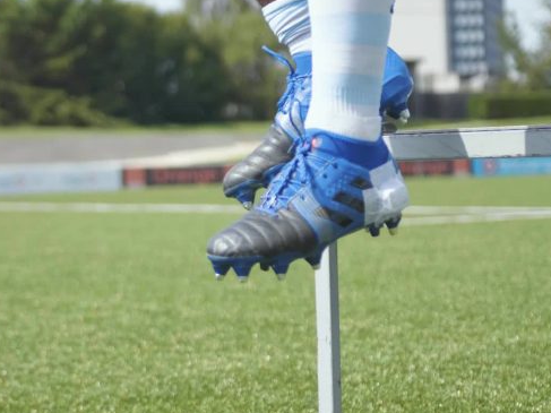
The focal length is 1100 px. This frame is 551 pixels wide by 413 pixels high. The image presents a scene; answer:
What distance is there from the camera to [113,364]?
3178 mm

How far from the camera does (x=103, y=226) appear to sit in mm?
9270

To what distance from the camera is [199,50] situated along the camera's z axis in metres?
38.1

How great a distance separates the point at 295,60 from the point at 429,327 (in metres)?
2.33

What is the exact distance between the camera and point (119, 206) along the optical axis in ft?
40.9

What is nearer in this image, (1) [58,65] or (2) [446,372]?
(2) [446,372]

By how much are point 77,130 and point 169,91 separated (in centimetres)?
634

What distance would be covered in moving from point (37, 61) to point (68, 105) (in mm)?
2091

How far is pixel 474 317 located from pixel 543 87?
127 feet

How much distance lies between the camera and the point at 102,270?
5898mm

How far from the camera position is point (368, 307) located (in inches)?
161

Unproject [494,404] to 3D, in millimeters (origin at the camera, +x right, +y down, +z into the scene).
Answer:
(486, 439, 2447)

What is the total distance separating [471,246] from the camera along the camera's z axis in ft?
20.3

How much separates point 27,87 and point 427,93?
44.8 feet

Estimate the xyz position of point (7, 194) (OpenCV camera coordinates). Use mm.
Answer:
(-4208, -196, 17035)

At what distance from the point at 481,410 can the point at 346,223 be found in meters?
1.48

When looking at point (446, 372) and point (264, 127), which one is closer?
point (446, 372)

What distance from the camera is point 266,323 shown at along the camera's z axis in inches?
151

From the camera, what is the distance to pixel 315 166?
1030 mm

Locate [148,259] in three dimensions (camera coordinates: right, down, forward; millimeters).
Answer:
(-739, 310, 6361)

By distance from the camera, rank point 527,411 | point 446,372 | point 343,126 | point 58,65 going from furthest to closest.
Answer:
point 58,65 > point 446,372 > point 527,411 > point 343,126

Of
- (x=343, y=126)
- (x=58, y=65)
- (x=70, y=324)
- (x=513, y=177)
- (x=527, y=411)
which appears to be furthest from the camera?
(x=58, y=65)

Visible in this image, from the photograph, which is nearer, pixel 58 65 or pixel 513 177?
pixel 513 177
